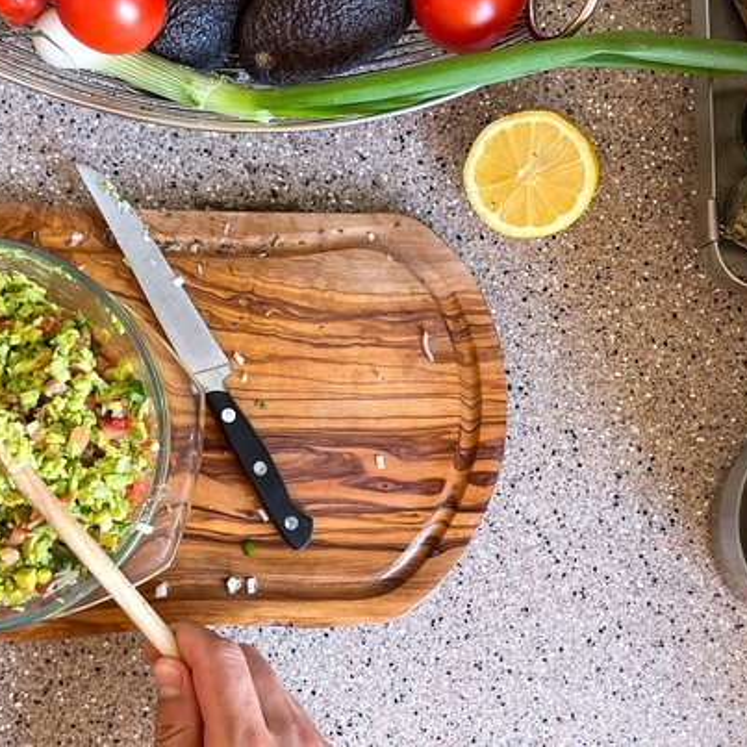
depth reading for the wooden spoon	61.1 cm
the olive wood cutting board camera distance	70.0 cm
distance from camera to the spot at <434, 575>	70.6 cm
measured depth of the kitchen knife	68.3 cm
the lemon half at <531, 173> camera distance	70.2 cm
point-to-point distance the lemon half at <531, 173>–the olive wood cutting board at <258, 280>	14.2 cm
